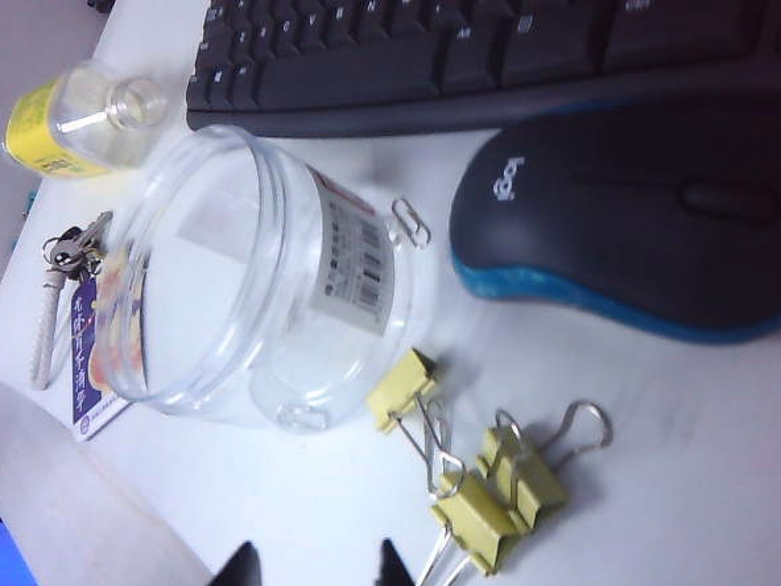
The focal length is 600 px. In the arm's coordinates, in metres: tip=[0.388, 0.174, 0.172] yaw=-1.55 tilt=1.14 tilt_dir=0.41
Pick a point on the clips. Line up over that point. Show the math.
Clips: at (483, 494)
Spot straight below the gripper: (563, 576)
Gap right in the picture ≈ -0.017 m
Gap up in the picture ≈ 0.020 m
Picture right, in the arm's axes = (cos(yaw), sin(yaw)) = (cos(-1.55), sin(-1.55)) = (0.021, -1.000)
Picture up, in the arm's axes = (-sin(yaw), cos(yaw)) = (1.000, 0.021)
Move = gap right · picture right + gap up · picture up = -0.017 · (0.021, -1.000) + 0.020 · (1.000, 0.021) = (0.020, 0.017) m
New position = tip + move = (0.388, 0.174) + (0.020, 0.017) = (0.408, 0.191) m
Length of the move = √(0.020² + 0.017²) = 0.026 m
Lined up already (within 0.02 m)? 0.026 ≥ 0.02, so no
